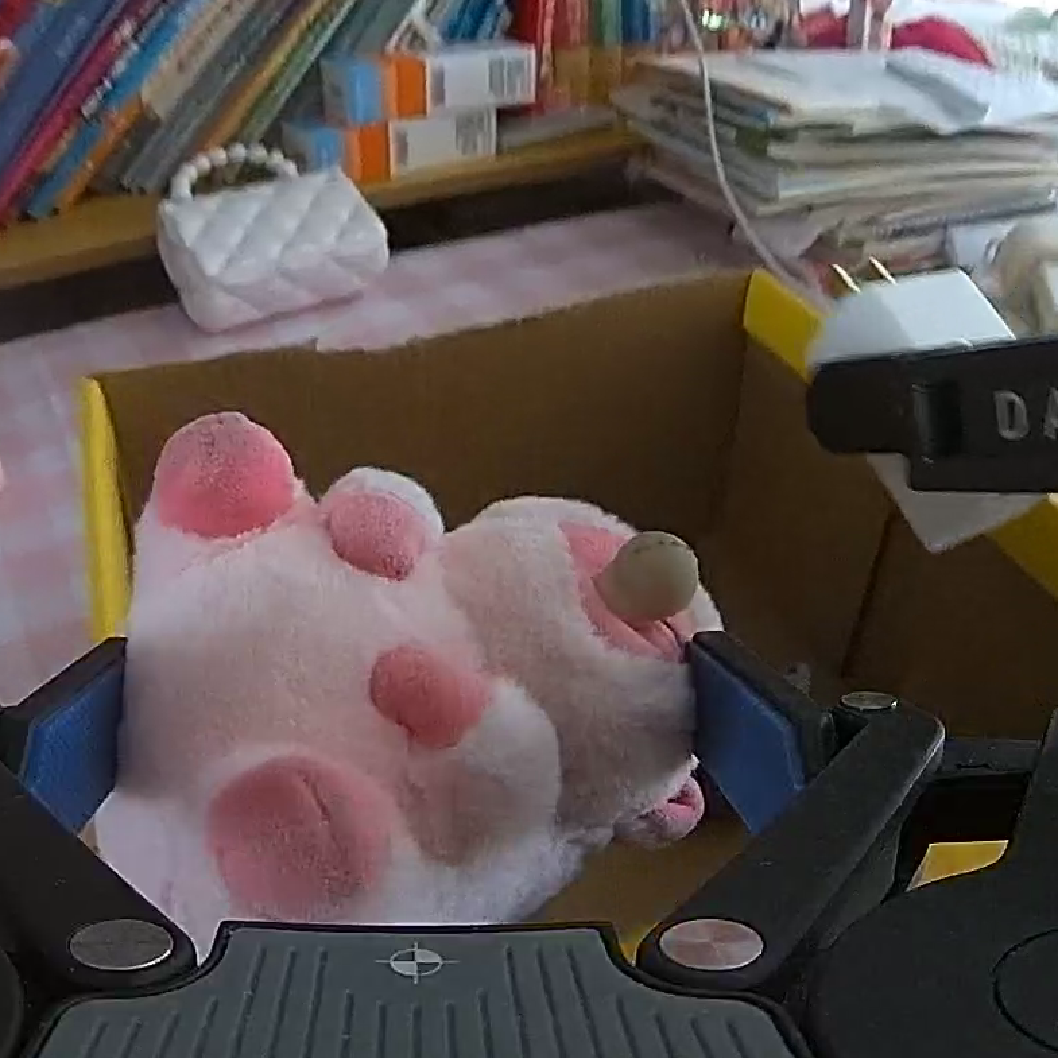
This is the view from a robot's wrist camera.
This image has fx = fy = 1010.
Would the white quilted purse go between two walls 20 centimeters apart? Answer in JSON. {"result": true}
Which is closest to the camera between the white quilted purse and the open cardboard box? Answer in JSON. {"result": "open cardboard box"}
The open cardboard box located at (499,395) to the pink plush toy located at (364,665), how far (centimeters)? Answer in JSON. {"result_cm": 22.0}
